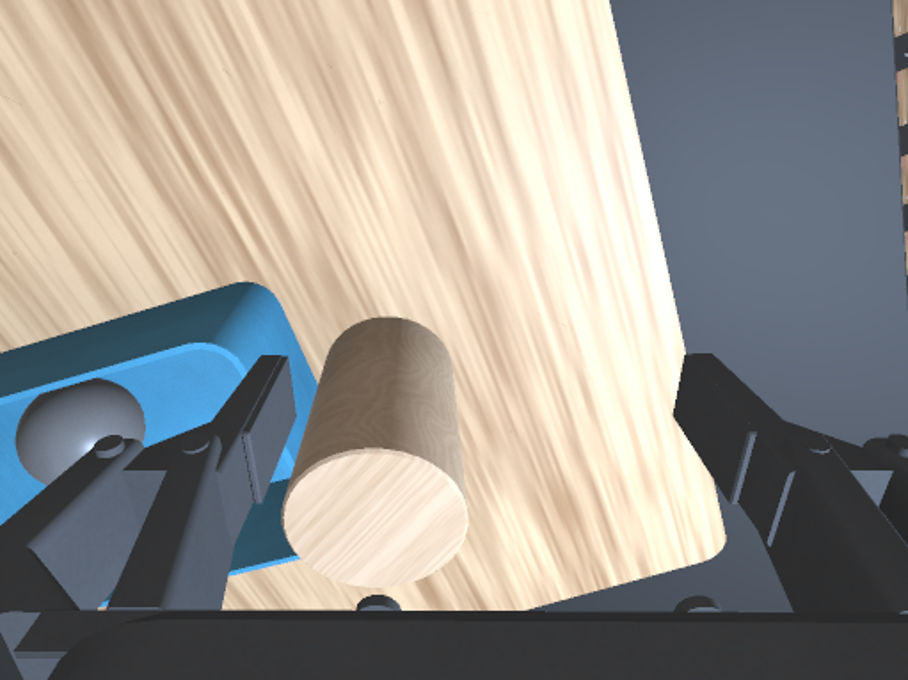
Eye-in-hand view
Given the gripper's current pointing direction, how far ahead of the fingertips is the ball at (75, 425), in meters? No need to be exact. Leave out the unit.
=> 0.05
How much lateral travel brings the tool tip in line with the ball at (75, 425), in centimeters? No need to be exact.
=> 14 left
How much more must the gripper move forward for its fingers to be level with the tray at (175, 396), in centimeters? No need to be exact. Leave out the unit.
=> 8
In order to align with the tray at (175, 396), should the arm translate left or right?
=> left
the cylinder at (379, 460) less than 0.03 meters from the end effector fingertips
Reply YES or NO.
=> NO
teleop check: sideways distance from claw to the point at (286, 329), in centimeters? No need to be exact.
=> 7 left
